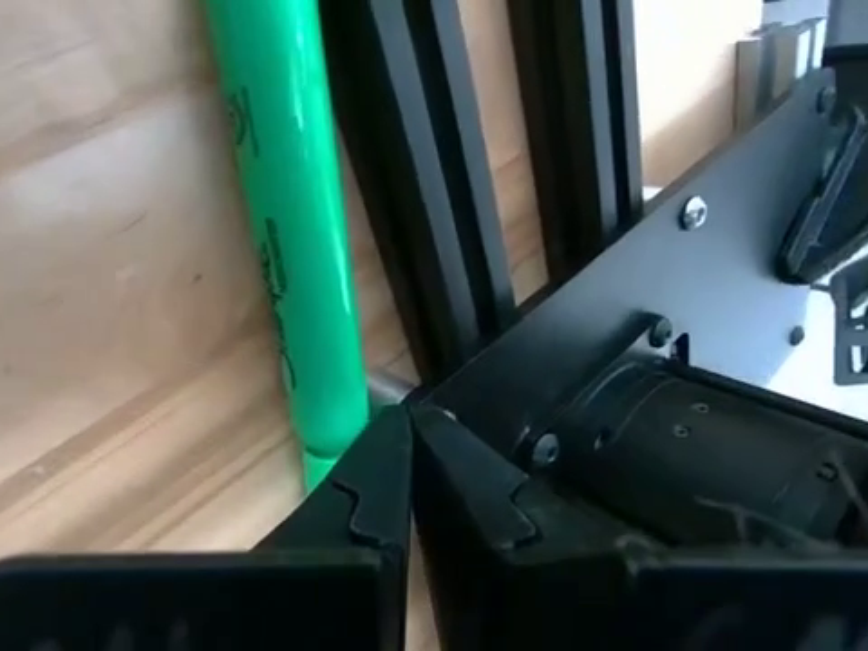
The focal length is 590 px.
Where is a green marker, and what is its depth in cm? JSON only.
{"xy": [264, 29], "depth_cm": 9.2}
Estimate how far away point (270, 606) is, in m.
0.036
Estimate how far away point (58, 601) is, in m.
0.035
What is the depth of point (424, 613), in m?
0.190
